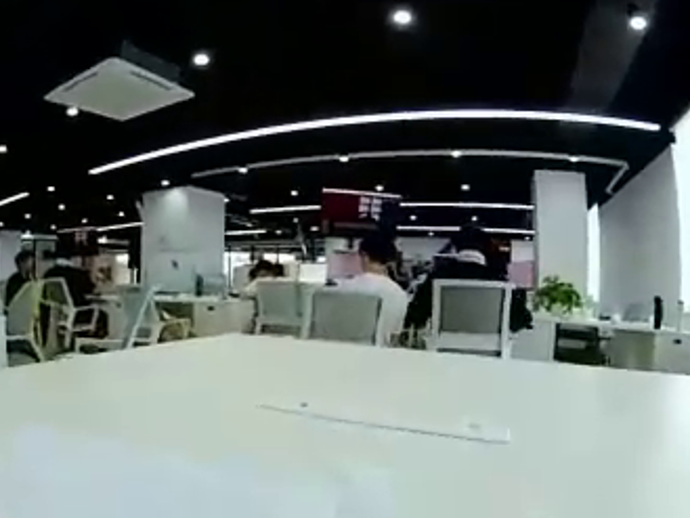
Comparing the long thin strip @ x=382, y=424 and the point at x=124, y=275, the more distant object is the point at x=124, y=275.
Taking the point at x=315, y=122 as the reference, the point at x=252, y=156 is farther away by 0.9 metres.
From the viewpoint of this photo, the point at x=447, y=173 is 6.2 metres away.
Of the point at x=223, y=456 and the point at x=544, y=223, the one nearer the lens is the point at x=223, y=456.
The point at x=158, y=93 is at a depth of 3.3 metres.
